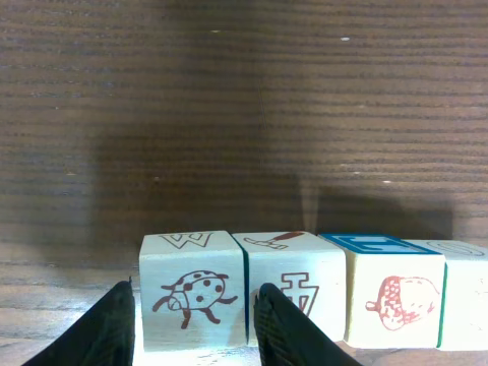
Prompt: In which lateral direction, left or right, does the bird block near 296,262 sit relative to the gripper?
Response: right

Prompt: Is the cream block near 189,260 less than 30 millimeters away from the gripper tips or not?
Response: yes

